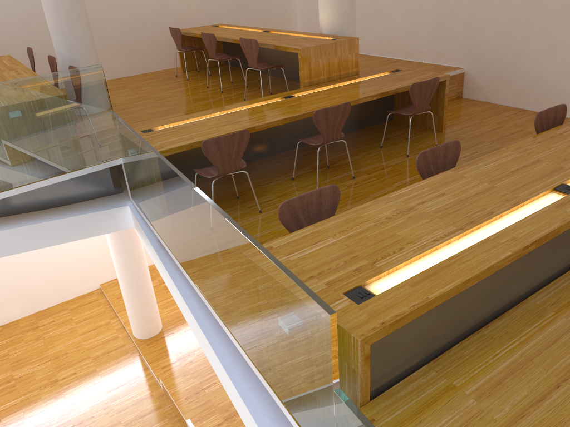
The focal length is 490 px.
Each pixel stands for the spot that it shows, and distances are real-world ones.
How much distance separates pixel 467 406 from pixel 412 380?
0.21 m

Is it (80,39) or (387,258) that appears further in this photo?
(80,39)

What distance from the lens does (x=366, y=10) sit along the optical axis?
7.40 metres

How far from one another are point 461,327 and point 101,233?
3231 mm

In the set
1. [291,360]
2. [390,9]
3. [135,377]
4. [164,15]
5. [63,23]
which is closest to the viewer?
[291,360]

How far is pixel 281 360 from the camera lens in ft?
6.70

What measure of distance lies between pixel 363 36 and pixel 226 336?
19.7 feet

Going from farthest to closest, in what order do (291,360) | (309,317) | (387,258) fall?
(387,258), (291,360), (309,317)

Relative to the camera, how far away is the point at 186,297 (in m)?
3.32

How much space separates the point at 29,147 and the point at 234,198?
1.61m

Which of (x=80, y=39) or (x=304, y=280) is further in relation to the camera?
(x=80, y=39)

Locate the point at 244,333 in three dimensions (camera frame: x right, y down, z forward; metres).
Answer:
(-0.20, 0.59, 2.43)

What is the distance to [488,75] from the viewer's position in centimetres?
606

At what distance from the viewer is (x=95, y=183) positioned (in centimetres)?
438

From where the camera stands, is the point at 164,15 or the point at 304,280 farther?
the point at 164,15

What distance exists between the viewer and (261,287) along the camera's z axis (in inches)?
79.0

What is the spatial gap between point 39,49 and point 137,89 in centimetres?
151

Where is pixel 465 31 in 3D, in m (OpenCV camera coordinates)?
(2.24, -2.27, 6.14)

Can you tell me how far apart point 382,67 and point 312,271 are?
210 inches

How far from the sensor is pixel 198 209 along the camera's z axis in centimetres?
250

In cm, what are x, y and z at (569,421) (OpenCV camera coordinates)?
(96, 70, 167)

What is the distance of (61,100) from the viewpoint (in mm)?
3759

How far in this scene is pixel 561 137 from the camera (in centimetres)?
320
